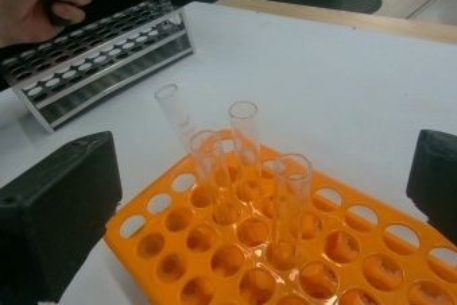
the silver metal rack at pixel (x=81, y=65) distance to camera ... 39.6 centimetres
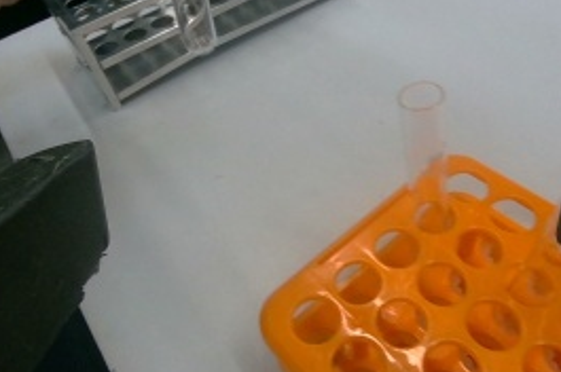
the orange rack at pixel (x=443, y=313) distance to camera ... 16.6 centimetres
